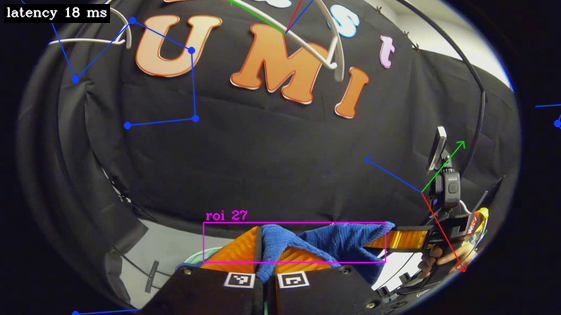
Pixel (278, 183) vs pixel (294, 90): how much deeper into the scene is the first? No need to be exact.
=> By about 14 cm.
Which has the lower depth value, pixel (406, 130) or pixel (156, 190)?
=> Pixel (156, 190), I think.
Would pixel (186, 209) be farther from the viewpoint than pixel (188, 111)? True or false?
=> True
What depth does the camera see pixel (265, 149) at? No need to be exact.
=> Roughly 67 cm from the viewpoint.
